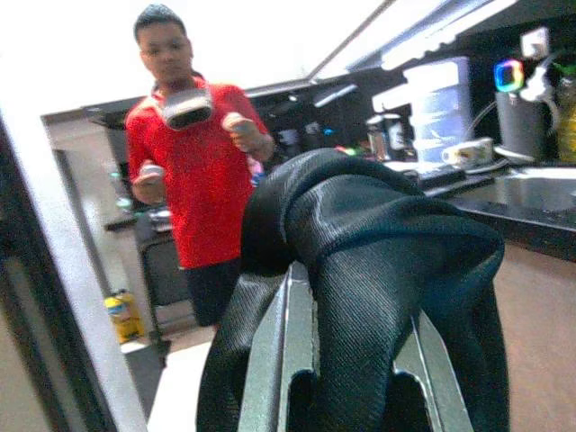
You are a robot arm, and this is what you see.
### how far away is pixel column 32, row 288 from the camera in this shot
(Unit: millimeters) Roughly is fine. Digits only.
791

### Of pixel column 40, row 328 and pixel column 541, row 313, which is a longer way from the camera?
pixel column 40, row 328

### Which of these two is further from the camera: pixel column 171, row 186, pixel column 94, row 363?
pixel column 171, row 186

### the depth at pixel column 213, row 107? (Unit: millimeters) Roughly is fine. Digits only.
1071

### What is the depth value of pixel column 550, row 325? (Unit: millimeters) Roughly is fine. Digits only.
623

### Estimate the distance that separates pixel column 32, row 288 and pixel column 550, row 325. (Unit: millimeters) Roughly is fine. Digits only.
1027

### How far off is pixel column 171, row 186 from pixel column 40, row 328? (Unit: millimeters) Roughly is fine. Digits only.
495

